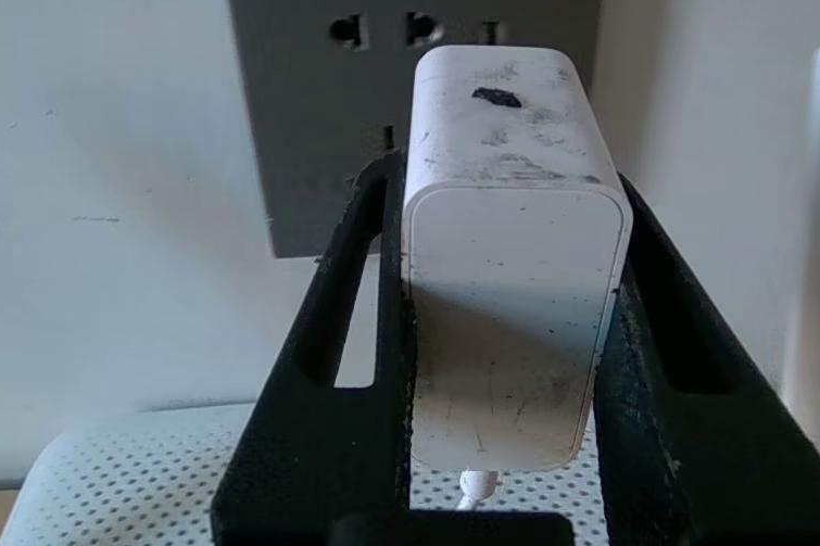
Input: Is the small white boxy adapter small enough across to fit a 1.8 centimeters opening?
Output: No
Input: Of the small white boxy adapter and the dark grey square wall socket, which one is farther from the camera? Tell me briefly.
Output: Farther: the dark grey square wall socket
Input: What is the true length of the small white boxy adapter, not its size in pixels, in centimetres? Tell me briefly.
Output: My estimate is 7.2 centimeters.
